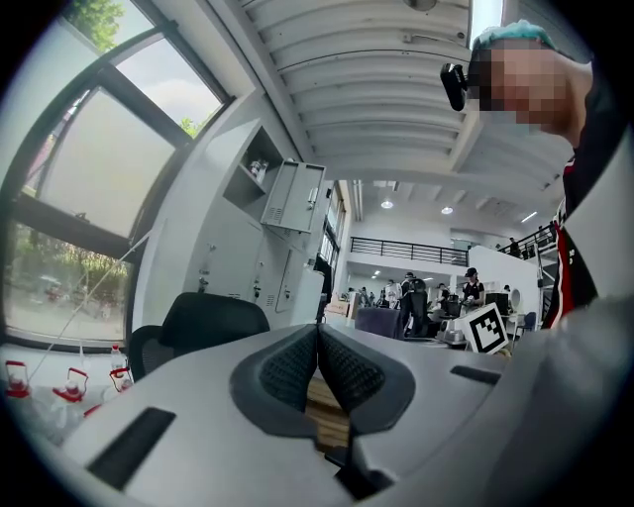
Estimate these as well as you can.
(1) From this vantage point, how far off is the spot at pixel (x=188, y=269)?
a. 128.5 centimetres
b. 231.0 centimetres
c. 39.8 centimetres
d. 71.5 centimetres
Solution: c. 39.8 centimetres
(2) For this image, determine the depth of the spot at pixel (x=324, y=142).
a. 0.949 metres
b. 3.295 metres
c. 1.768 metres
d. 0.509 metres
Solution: c. 1.768 metres
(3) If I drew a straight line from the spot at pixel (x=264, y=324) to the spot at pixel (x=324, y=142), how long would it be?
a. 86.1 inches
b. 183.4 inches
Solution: a. 86.1 inches
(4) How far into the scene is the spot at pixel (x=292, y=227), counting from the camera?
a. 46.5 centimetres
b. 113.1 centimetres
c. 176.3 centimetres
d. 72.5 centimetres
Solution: d. 72.5 centimetres
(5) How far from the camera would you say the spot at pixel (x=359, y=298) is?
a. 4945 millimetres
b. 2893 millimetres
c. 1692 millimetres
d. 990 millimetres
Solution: a. 4945 millimetres
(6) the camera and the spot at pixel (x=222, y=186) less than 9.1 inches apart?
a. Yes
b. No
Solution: b. No
